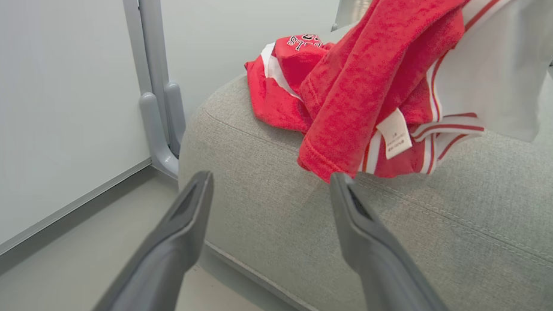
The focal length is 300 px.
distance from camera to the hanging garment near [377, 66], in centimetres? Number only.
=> 20.8
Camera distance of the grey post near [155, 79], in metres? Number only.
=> 0.621
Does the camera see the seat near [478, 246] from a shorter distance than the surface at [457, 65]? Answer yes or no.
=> no
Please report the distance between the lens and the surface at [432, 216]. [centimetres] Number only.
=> 28.5
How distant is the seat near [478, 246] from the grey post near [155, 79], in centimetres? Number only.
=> 62.1
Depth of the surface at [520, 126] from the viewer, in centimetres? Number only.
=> 21.9
